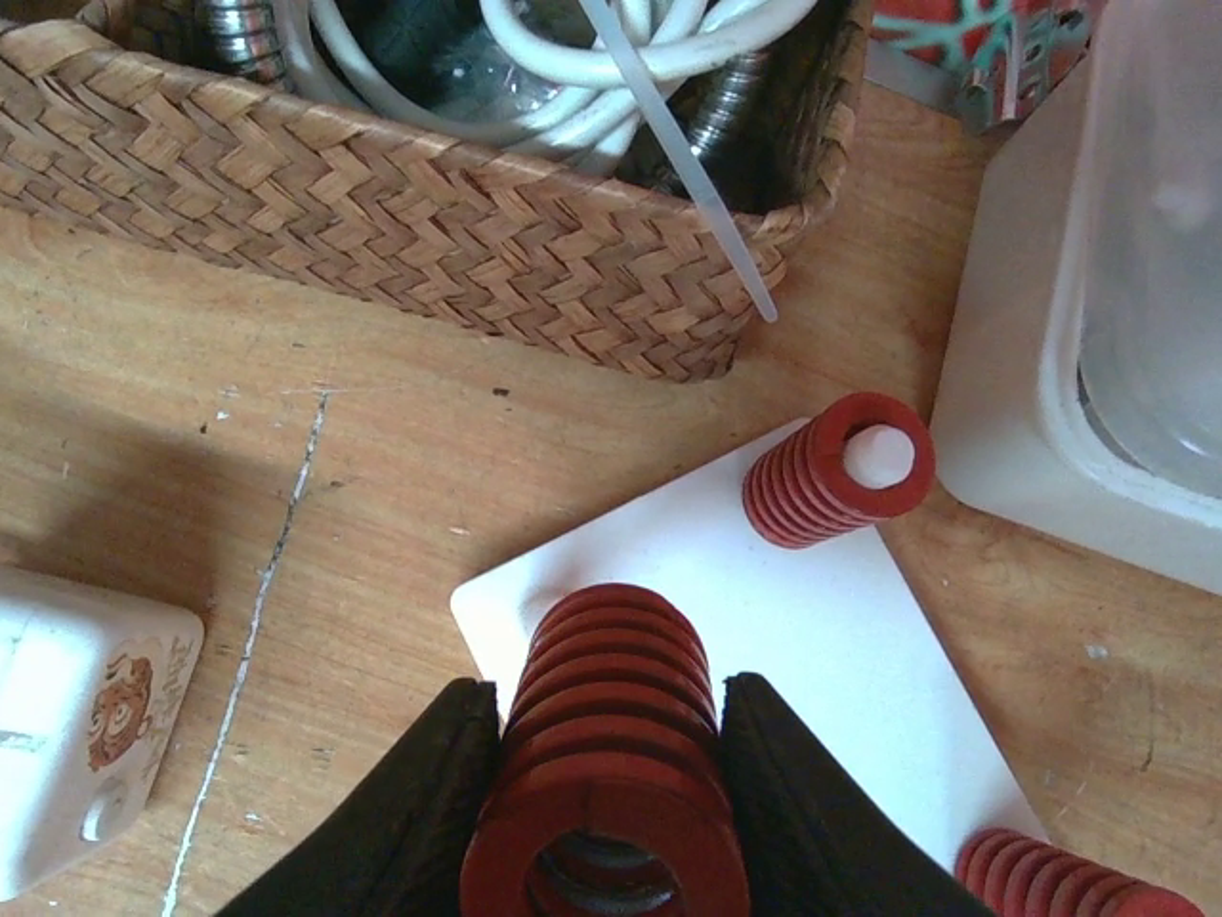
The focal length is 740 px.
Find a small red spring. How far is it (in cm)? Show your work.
Location: (854, 469)
Endpoints: (819, 417), (856, 528)
Size in pixels = sqrt((856 - 819)**2 + (528 - 417)**2) = 117 px
Physical size ~ 2.8 cm
Distance from the camera = focal length * physical size / size in pixels = 740 * 2.8 / 117 = 17.7 cm
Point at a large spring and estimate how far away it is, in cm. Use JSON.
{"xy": [1012, 870], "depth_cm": 18.2}
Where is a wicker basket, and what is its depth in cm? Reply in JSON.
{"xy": [128, 144], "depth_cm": 16.4}
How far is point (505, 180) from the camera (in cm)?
14.9
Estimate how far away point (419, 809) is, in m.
0.063
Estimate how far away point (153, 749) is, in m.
0.182
